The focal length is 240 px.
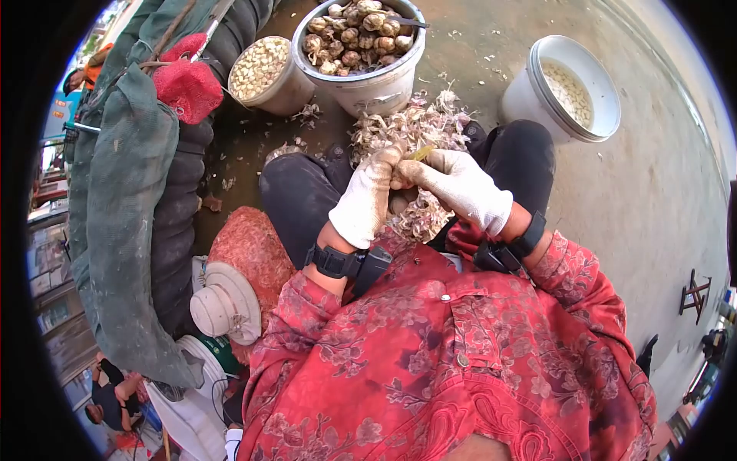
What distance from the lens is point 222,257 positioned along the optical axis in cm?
64.2

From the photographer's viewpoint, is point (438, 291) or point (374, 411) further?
point (438, 291)

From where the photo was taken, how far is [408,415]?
0.141 metres

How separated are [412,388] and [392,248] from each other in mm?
274

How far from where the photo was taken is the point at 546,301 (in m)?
0.240

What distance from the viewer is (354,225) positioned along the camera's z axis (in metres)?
0.268

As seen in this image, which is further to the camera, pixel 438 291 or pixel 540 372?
pixel 438 291

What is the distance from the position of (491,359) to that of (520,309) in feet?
0.248

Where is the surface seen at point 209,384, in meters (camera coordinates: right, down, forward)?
(-0.678, 0.571, 0.566)

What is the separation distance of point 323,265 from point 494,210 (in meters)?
0.209

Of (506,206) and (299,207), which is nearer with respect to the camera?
(506,206)

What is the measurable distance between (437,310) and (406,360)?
68mm

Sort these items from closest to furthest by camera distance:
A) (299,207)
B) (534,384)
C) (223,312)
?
(534,384) → (299,207) → (223,312)

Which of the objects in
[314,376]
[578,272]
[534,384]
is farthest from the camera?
[578,272]

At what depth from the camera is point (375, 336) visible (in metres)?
0.212

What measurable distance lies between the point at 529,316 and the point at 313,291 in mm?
255

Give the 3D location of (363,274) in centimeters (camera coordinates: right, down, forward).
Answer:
(-3.0, 5.2, 29.9)

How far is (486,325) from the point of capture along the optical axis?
19.1 centimetres

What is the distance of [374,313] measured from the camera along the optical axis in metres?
0.242

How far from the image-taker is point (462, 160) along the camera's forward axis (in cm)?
24.9

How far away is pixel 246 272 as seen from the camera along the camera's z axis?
2.126ft

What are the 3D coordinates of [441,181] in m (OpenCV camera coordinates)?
(0.058, -0.056, 0.242)

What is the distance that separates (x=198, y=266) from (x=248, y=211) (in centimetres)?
46.0
